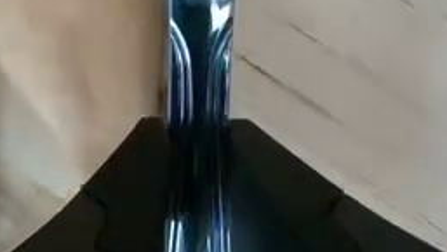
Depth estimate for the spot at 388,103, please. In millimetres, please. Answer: 151 mm.
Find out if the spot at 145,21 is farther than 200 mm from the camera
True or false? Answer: False.
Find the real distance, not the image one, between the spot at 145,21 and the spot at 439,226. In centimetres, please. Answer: 9.5 cm.
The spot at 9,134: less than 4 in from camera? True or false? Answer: False.
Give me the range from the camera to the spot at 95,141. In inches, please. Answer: 5.7 in.
